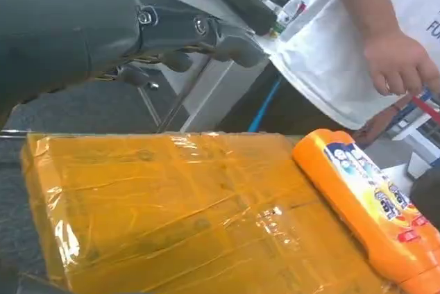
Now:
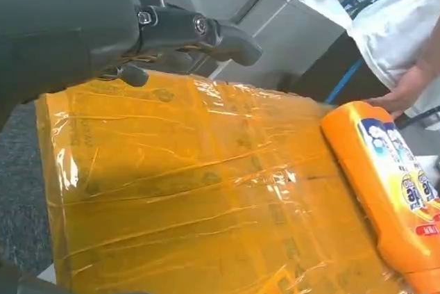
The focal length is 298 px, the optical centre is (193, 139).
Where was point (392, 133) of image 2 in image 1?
[356, 153]
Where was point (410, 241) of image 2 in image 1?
[396, 250]
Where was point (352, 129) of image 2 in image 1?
[321, 155]
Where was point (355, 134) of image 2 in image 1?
[324, 159]
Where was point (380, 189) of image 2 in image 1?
[357, 205]
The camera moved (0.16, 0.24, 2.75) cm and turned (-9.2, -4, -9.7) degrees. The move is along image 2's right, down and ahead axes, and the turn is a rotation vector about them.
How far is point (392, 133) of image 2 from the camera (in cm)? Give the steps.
Match in image 1: (356, 153)
Lens distortion: small
With the camera's turn undone = (356, 153) rotated by (9.2, 4, 9.7) degrees = (383, 135)
Shift in x = 383 − 392 = -9 px, too small to triangulate
Depth ≈ 47.1 cm
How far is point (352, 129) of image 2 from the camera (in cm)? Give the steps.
Match in image 1: (321, 155)
Lens distortion: small
With the camera's turn undone = (321, 155) rotated by (9.2, 4, 9.7) degrees = (346, 131)
Shift in x = 346 − 352 = -6 px, too small to triangulate
Depth ≈ 43.8 cm
